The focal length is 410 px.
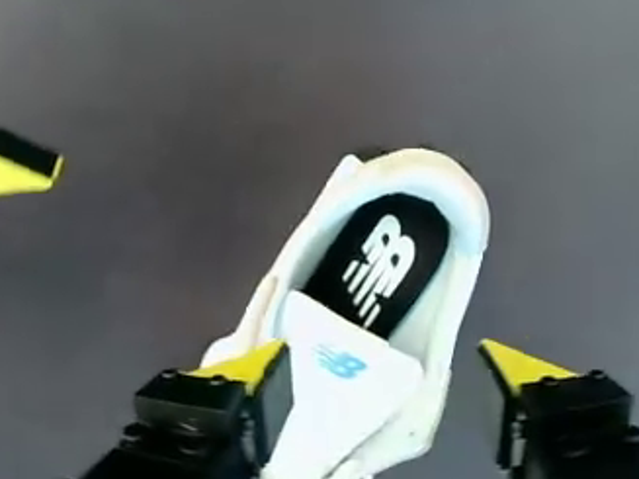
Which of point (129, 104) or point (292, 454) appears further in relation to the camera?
point (129, 104)

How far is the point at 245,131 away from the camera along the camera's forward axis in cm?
26.6

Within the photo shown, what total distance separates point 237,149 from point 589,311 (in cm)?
28.5

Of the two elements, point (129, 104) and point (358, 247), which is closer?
point (358, 247)

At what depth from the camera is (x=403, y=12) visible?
0.263 metres

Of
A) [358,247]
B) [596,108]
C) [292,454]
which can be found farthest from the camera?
[596,108]

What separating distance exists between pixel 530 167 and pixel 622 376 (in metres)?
0.200

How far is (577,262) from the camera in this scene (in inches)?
10.37

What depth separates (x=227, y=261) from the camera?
26.7cm

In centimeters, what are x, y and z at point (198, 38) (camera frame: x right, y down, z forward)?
(-9.3, -14.2, 26.6)

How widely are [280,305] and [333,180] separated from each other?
4.39 inches

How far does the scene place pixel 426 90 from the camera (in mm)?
263

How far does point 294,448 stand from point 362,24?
26.9cm

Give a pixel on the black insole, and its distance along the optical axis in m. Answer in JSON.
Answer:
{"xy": [387, 262], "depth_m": 0.223}

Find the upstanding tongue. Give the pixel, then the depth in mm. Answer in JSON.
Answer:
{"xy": [358, 388], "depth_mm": 167}

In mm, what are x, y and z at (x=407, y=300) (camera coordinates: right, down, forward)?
(47, 33, 219)

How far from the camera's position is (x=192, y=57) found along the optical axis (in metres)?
0.266

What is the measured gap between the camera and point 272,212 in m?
0.267

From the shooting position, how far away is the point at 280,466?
0.184 m
